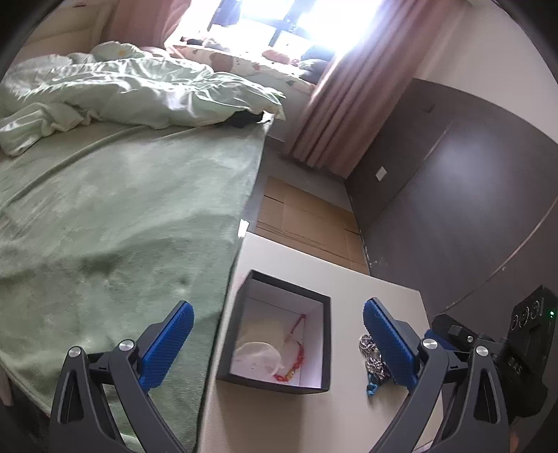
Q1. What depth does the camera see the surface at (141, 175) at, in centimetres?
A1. 32.4 centimetres.

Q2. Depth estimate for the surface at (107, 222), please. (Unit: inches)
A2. 9.3 inches.

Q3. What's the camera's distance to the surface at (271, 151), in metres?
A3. 1.671 metres.

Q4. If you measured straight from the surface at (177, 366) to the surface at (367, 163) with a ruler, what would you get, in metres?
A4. 1.731 metres.

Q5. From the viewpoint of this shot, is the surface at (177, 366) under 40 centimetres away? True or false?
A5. True.

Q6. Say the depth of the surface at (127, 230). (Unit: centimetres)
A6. 24.4 centimetres.

